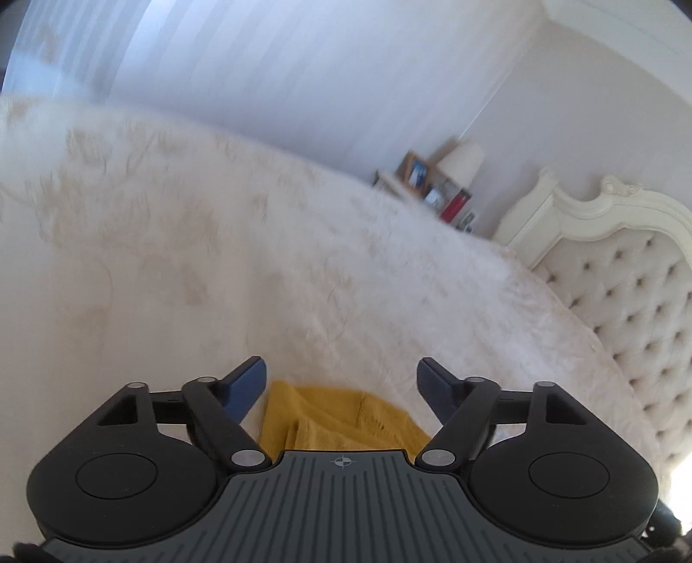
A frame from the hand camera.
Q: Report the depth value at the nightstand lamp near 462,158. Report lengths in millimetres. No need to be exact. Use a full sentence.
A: The nightstand lamp near 462,158 appears at a camera distance of 1439 mm.
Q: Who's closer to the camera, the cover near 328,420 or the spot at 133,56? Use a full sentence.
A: Of the cover near 328,420 and the spot at 133,56, the camera is closer to the cover near 328,420.
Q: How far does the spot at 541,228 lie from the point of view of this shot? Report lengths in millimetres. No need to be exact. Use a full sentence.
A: The spot at 541,228 has a depth from the camera of 1287 mm.
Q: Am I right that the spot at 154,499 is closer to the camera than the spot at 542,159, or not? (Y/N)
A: Y
